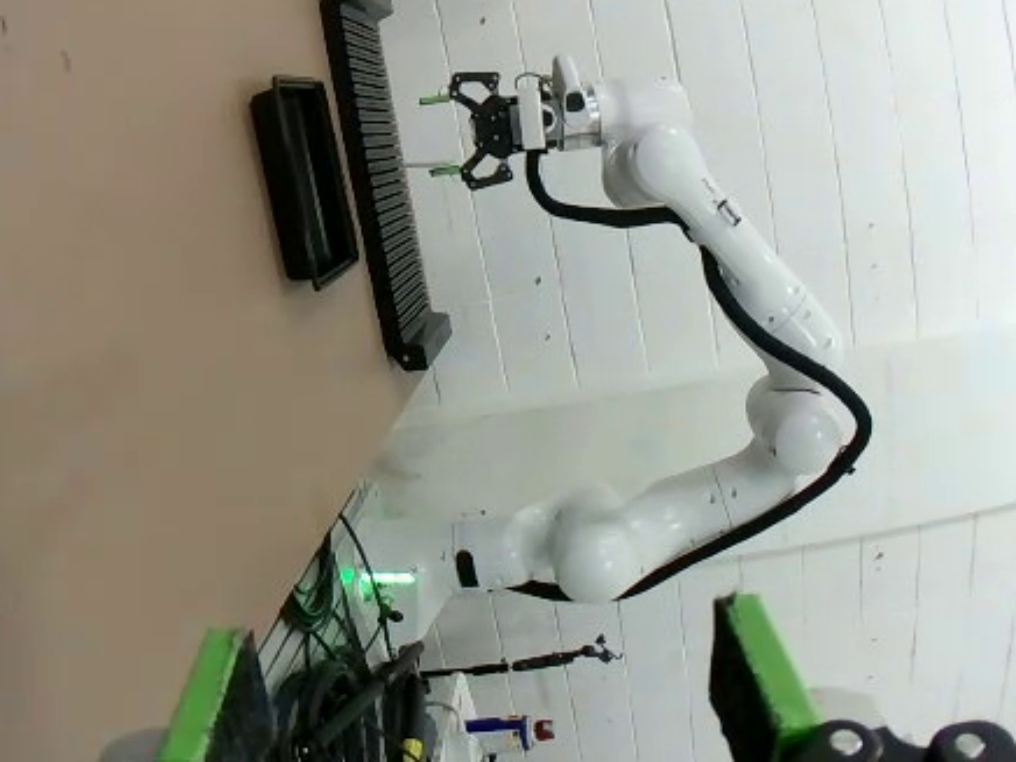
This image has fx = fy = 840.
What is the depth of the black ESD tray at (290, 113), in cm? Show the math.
True span ≈ 19.0 cm
Opposite edges: (284, 78), (325, 284)
Span in pixels = √((325 − 284)² + (284 − 78)²) = 210 px
Distance = focal length × true span ÷ span in pixels = 840 × 19.0 ÷ 210 = 76.0 cm
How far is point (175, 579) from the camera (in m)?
0.468
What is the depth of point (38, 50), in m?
0.380
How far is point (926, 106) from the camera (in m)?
1.876
